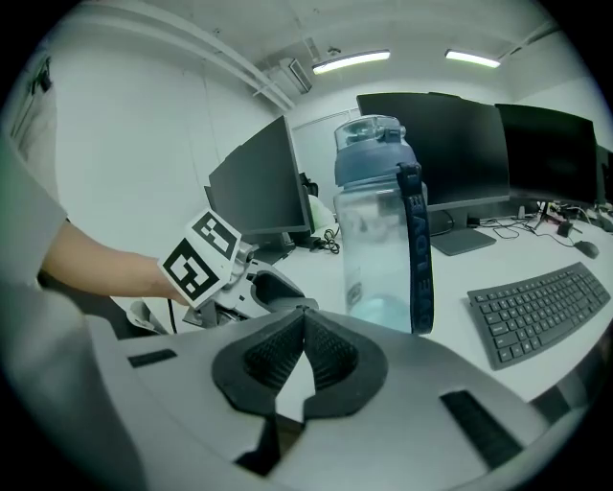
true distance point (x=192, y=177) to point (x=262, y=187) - 117.3 cm
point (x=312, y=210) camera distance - 78.7 cm
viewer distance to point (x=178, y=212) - 94.0 cm
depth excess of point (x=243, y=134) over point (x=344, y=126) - 158.2 cm
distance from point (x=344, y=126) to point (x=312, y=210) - 70.0 cm
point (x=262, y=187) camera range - 42.7 cm
